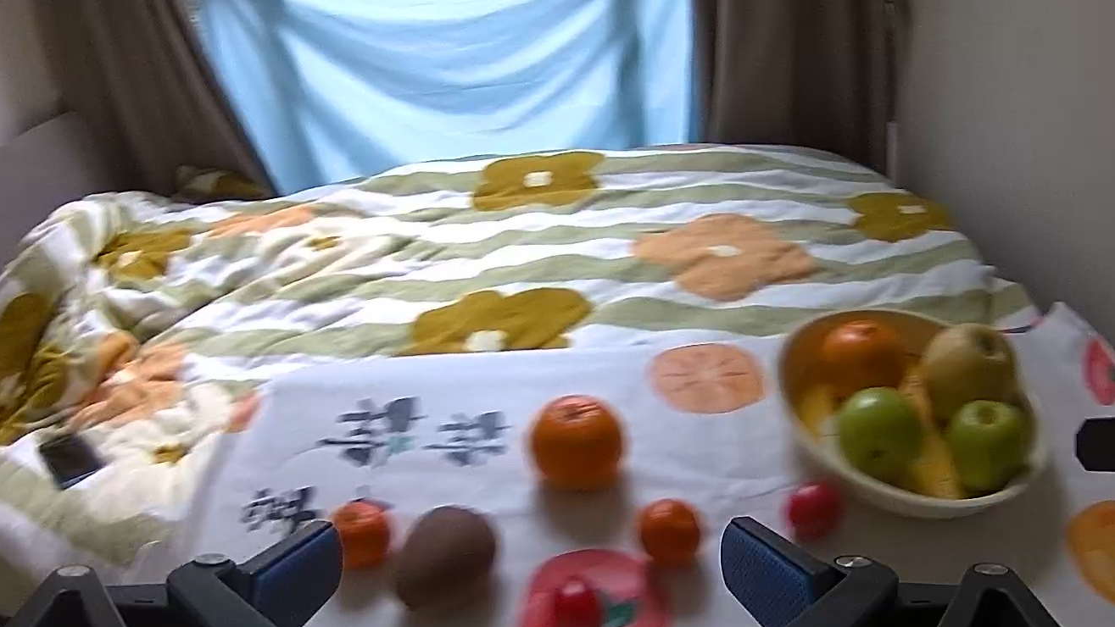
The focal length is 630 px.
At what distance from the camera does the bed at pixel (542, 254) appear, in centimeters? approx. 101.2 centimeters
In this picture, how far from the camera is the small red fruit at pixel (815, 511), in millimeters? approx. 311 millimeters
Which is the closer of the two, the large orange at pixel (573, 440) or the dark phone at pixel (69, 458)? the large orange
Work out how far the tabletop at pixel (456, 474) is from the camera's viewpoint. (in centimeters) approx. 39.3 centimeters
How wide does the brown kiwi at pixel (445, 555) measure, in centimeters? approx. 5.8 centimeters
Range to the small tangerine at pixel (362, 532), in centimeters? approx. 32.8 centimeters
